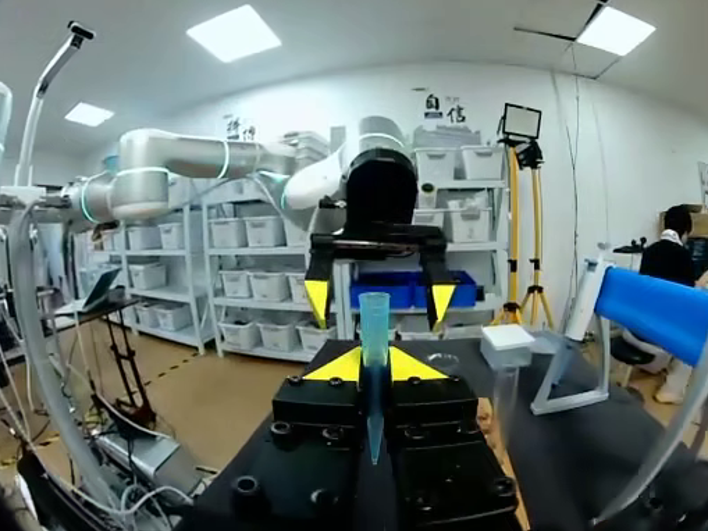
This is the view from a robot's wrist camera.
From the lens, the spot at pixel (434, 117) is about 2.24 meters away.
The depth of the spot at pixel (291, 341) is 2.27 meters.
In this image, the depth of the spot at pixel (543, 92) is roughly 1.97 meters.
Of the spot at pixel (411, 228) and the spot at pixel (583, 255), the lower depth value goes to the spot at pixel (411, 228).
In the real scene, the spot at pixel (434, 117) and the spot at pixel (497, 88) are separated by 0.70 meters, point to point.
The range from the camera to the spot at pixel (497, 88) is 2.07 meters.
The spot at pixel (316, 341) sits 2.18 meters from the camera.
